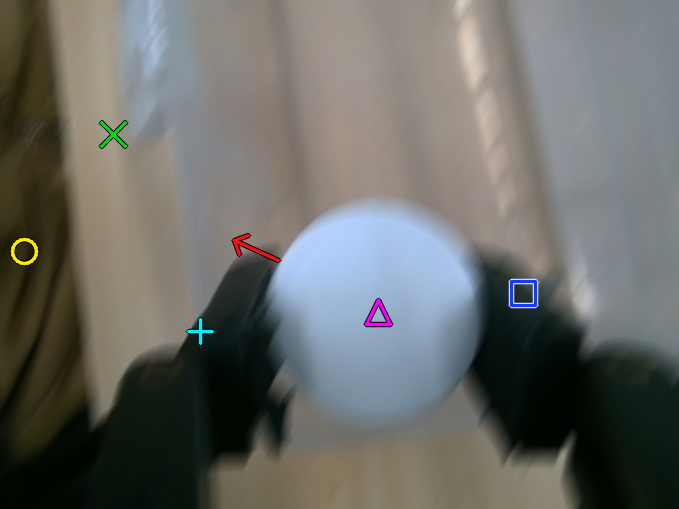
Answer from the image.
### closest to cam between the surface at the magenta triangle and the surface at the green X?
surface at the magenta triangle

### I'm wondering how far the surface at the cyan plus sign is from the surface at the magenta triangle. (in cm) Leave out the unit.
3.1

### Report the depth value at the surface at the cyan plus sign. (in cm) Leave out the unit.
7.1

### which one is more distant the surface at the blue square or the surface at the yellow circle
surface at the yellow circle

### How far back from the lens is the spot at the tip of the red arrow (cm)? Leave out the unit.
24.7

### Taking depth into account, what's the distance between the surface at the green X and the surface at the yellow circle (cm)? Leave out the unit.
8.5

